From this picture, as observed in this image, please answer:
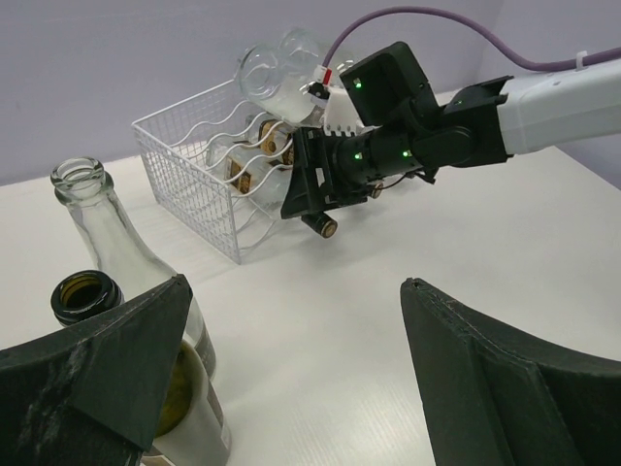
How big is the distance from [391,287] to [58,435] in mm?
498

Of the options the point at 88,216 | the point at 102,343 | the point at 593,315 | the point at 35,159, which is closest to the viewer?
the point at 102,343

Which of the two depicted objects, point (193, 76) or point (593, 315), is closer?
point (593, 315)

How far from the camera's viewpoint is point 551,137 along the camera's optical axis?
30.7 cm

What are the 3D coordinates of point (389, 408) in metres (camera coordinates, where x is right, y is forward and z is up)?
(0.087, 0.431, -0.194)

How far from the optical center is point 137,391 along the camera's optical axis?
4.10 inches

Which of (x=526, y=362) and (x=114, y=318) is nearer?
(x=526, y=362)

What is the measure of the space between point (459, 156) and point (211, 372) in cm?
34.5

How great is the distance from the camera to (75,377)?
0.08 meters

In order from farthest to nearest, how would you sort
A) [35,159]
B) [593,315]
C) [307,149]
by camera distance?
[35,159]
[593,315]
[307,149]

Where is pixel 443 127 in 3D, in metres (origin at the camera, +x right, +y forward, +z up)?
(0.122, 0.351, 0.102)

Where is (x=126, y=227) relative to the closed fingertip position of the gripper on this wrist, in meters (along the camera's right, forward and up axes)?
(-0.123, 0.113, 0.026)

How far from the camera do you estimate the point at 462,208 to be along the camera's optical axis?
66.2cm

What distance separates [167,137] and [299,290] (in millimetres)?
386

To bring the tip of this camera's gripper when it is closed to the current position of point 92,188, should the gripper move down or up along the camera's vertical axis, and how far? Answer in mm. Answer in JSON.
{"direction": "up", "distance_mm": 48}

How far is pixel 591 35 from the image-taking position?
0.71 m

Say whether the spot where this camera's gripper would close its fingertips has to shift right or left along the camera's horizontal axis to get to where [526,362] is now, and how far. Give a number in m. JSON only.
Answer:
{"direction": "right", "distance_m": 0.045}

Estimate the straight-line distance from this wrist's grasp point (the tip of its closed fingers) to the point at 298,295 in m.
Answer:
0.38

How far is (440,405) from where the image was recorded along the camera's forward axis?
0.351ft

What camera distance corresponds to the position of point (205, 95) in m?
0.66

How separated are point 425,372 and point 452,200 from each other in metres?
0.60

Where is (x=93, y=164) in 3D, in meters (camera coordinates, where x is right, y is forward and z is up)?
(-0.134, 0.230, 0.045)

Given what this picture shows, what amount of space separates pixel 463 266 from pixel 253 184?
35.4cm

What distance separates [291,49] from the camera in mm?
638

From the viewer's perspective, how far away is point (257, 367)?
17.95 inches

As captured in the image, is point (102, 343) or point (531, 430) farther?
point (102, 343)

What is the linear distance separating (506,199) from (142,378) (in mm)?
708
